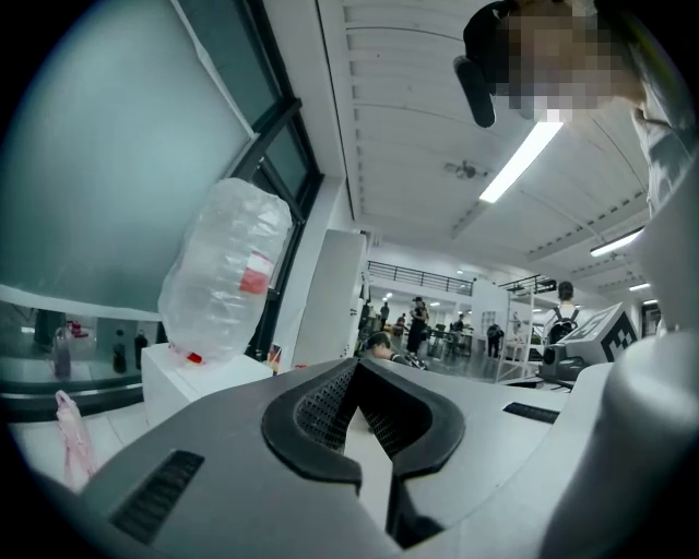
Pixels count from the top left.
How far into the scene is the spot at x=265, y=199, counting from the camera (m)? 0.363 m
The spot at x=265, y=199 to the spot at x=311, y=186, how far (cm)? 169.7 cm
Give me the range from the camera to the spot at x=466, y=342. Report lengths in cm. 334.0 cm
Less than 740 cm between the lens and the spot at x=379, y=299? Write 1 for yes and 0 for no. 1
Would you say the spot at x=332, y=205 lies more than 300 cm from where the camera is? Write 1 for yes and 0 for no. 0
